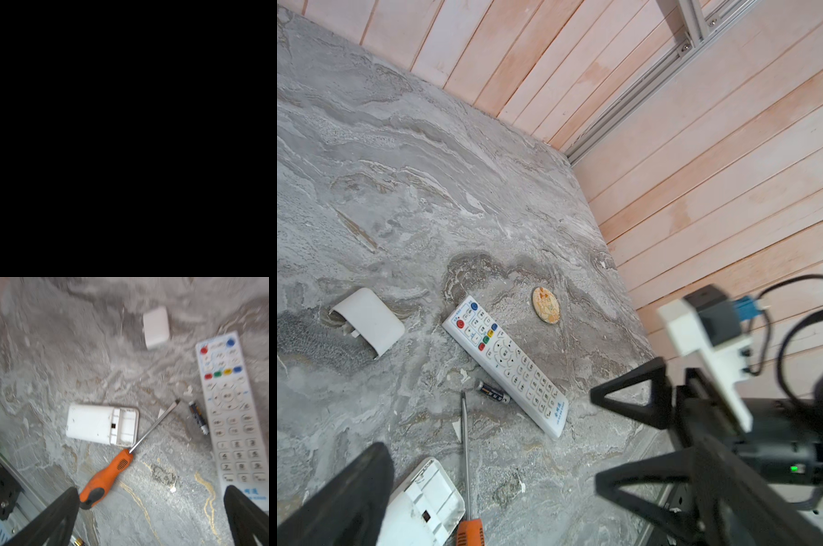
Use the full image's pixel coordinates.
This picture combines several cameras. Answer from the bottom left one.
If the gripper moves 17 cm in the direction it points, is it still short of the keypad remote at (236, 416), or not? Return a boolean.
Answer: False
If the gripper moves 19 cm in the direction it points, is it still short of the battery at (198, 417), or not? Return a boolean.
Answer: False
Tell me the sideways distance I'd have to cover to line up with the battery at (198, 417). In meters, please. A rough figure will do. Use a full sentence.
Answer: Seen from the wrist camera, the battery at (198, 417) is offset from the fingertips by 0.06 m right.
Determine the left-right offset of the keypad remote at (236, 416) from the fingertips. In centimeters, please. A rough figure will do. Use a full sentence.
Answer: The lateral offset of the keypad remote at (236, 416) from the gripper fingertips is 9 cm right.
